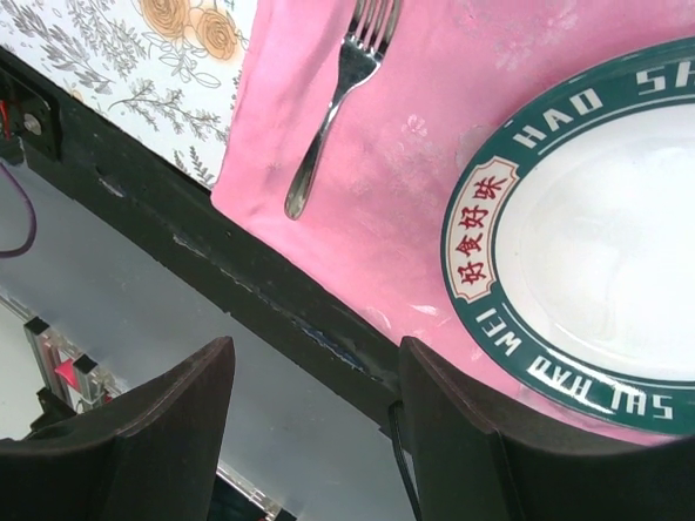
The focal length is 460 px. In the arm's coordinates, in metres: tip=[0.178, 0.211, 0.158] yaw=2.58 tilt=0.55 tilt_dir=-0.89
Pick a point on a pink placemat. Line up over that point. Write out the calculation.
Pink placemat: pixel (466, 61)
Where the gripper would land: (452, 175)
Gap right in the image ≈ -0.003 m
Gap up in the image ≈ 0.056 m
Image right, in the arm's axes = (cos(yaw), sin(yaw)) = (cos(2.58), sin(2.58)) = (-0.846, 0.533)
Image up, in the arm's axes = (-sin(yaw), cos(yaw)) = (-0.533, -0.846)
Move = gap right · image right + gap up · image up = -0.003 · (-0.846, 0.533) + 0.056 · (-0.533, -0.846) = (-0.027, -0.049) m
New position = tip + move = (0.178, 0.211) + (-0.027, -0.049) = (0.151, 0.162) m
Distance to move = √((-0.027)² + (-0.049)²) = 0.056 m
Lined up already (within 0.02 m)? 0.056 ≥ 0.02, so no
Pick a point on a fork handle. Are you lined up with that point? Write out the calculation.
Fork handle: pixel (302, 182)
Where the gripper would land: (452, 175)
Gap right in the image ≈ -0.094 m
Gap up in the image ≈ -0.029 m
Image right, in the arm's axes = (cos(yaw), sin(yaw)) = (cos(2.58), sin(2.58)) = (-0.846, 0.533)
Image up, in the arm's axes = (-sin(yaw), cos(yaw)) = (-0.533, -0.846)
Move = gap right · image right + gap up · image up = -0.094 · (-0.846, 0.533) + (-0.029) · (-0.533, -0.846) = (0.095, -0.026) m
New position = tip + move = (0.178, 0.211) + (0.095, -0.026) = (0.273, 0.185) m
Distance to move = √(0.095² + (-0.026)²) = 0.098 m
Lined up (within 0.02 m)? 0.098 ≥ 0.02, so no
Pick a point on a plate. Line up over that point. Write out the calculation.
Plate: pixel (568, 234)
Where the gripper would land: (452, 175)
Gap right in the image ≈ 0.062 m
Gap up in the image ≈ -0.016 m
Image right, in the arm's axes = (cos(yaw), sin(yaw)) = (cos(2.58), sin(2.58)) = (-0.846, 0.533)
Image up, in the arm's axes = (-sin(yaw), cos(yaw)) = (-0.533, -0.846)
Move = gap right · image right + gap up · image up = 0.062 · (-0.846, 0.533) + (-0.016) · (-0.533, -0.846) = (-0.044, 0.047) m
New position = tip + move = (0.178, 0.211) + (-0.044, 0.047) = (0.134, 0.258) m
Distance to move = √((-0.044)² + 0.047²) = 0.064 m
Lined up already (within 0.02 m)? 0.064 ≥ 0.02, so no
